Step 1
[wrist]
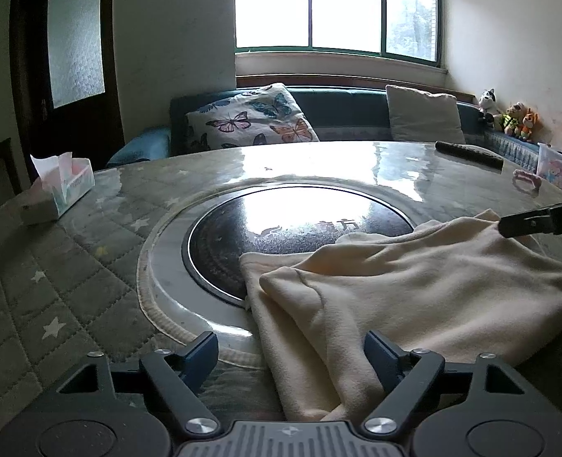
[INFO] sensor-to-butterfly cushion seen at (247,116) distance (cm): 152.1
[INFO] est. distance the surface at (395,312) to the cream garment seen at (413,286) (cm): 3.1
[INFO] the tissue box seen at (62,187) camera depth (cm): 35.5
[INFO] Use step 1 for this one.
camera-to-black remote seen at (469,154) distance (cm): 57.3
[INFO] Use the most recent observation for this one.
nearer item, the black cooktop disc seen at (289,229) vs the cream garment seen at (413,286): cream garment
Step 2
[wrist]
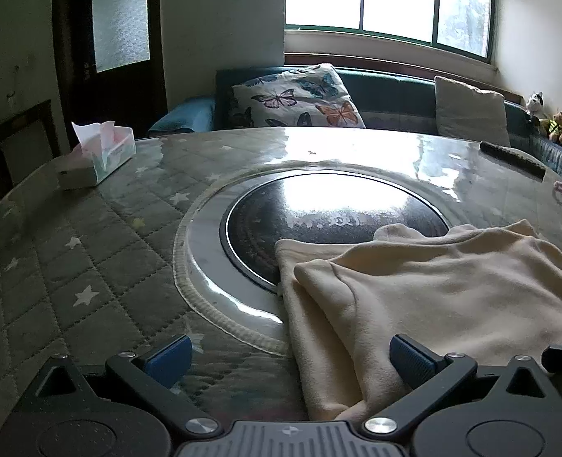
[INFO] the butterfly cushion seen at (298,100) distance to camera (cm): 146.7
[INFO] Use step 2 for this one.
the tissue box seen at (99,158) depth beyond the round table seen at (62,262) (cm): 13.1
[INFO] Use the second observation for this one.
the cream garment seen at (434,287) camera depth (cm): 18.7
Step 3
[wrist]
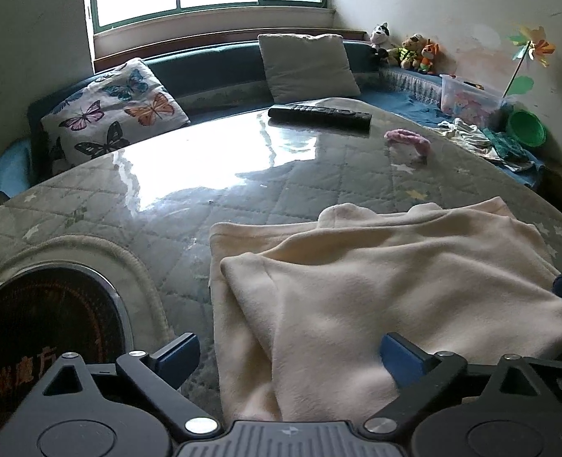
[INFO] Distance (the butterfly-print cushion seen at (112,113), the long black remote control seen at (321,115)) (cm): 113.0
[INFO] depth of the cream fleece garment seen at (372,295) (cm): 16.5
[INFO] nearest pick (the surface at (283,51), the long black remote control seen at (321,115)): long black remote control seen at (321,115)
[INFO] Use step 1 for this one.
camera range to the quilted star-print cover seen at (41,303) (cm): 20.8
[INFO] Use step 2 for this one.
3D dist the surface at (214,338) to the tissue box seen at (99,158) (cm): 33.8
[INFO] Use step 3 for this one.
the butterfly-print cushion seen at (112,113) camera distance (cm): 116.1
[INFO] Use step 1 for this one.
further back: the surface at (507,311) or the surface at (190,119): surface at (190,119)
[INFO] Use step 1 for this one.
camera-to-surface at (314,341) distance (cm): 15.7
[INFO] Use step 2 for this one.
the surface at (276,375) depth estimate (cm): 15.9
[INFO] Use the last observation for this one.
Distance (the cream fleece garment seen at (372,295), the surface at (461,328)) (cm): 5.6
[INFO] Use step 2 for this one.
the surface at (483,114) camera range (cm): 160.0
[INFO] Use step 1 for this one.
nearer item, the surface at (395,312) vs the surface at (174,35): surface at (395,312)
